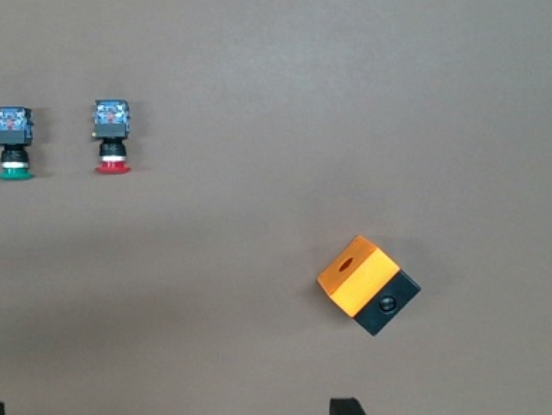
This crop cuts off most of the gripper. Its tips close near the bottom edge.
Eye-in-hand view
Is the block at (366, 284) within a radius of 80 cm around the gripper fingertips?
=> Yes.
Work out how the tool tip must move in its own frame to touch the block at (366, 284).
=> Right 18.1 cm, down 6.4 cm and forward 39.5 cm.
